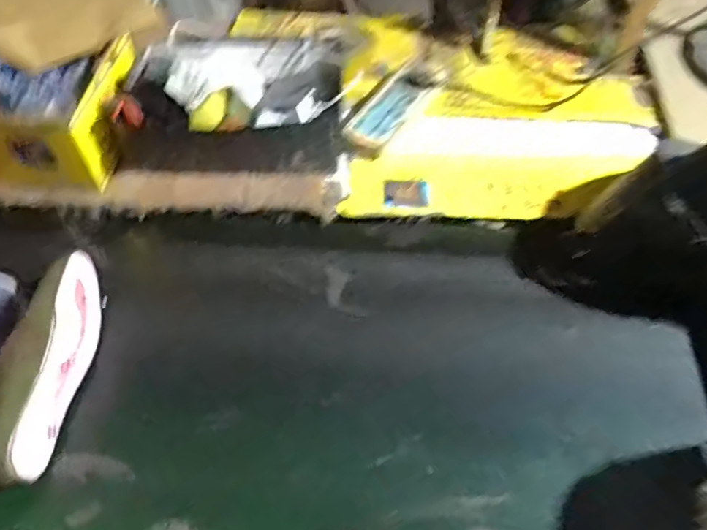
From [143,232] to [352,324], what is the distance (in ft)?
1.073

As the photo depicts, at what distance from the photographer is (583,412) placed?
0.654m

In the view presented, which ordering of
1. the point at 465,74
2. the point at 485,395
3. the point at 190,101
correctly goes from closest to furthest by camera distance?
the point at 485,395 → the point at 190,101 → the point at 465,74

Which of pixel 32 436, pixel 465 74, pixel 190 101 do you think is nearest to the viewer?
pixel 32 436

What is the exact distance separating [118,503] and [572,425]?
1.596ft

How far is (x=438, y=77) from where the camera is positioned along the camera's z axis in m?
0.926

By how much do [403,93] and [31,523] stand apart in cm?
73.1

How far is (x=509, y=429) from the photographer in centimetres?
64.7

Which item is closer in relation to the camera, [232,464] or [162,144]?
[232,464]

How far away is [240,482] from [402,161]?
47.3 centimetres

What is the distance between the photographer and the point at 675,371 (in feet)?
2.205

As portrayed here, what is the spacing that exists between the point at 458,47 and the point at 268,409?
76.0 centimetres

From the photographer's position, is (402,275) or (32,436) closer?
(32,436)

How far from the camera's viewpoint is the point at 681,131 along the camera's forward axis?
3.476ft

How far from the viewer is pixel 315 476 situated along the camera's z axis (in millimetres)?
611

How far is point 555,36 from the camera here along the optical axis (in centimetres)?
102.1

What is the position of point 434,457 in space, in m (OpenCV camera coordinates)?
(0.082, 0.200, 0.621)

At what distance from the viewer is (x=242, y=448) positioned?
2.030ft

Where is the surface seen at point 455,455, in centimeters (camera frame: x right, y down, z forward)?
(10.3, 19.8, 62.5)

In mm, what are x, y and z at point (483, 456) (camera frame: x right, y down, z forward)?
(133, 199, 628)

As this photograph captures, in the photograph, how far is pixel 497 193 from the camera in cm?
82.9

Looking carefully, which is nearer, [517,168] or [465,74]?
[517,168]

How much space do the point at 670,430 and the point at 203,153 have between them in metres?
0.658
